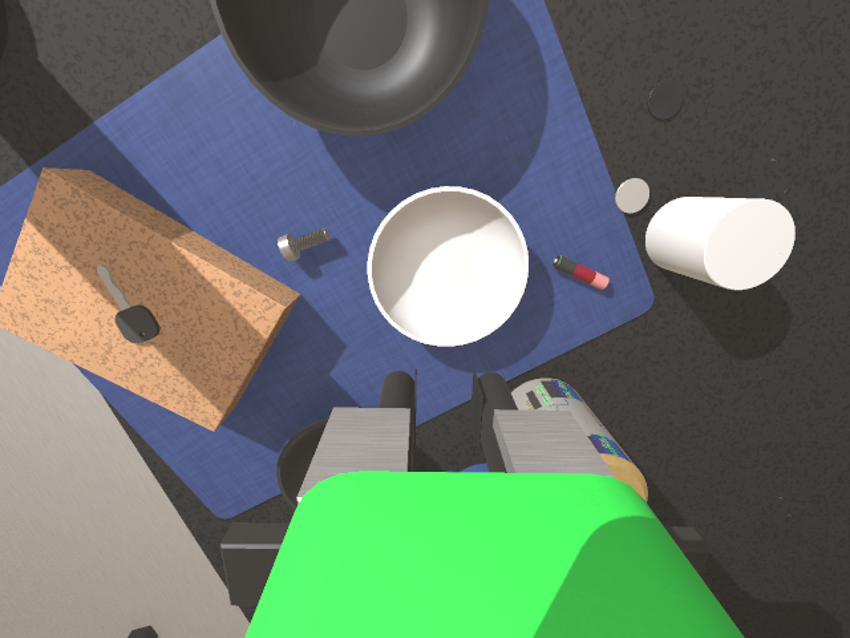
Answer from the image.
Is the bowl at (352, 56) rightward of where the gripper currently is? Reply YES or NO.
NO
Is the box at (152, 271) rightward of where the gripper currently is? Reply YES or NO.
NO
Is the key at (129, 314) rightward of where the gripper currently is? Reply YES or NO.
NO
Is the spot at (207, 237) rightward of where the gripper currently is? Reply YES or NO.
NO
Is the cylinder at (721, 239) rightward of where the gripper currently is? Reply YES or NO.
YES
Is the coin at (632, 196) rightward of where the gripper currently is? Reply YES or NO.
YES
